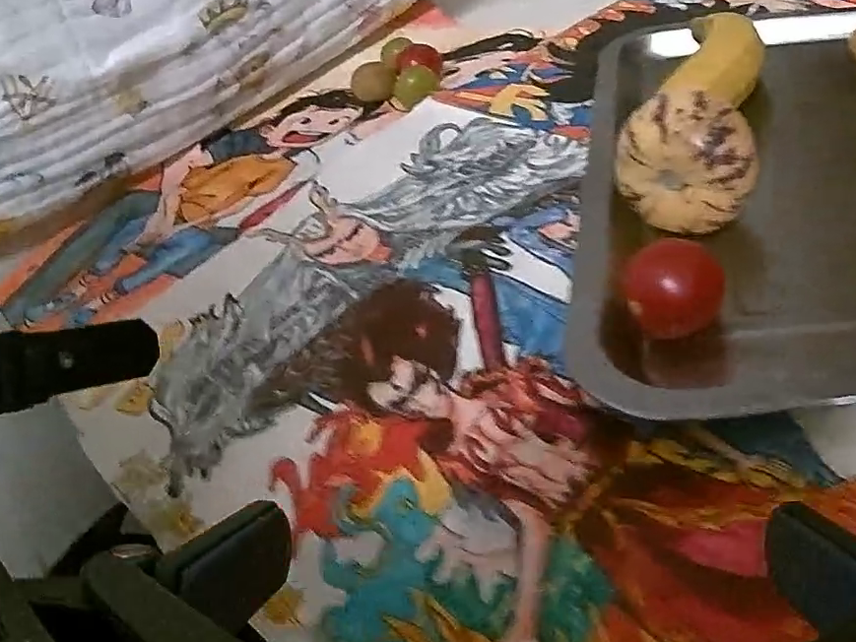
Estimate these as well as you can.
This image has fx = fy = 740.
Tapping the red tomato seen at (x=673, y=285) on its right edge sends it which way, away from the centre or toward the centre of the image?
1: toward the centre 2: away from the centre
1
Pulling the red tomato seen at (x=673, y=285) to centre it in the picture: is the leading edge its left or right side?
1: right 2: left
2
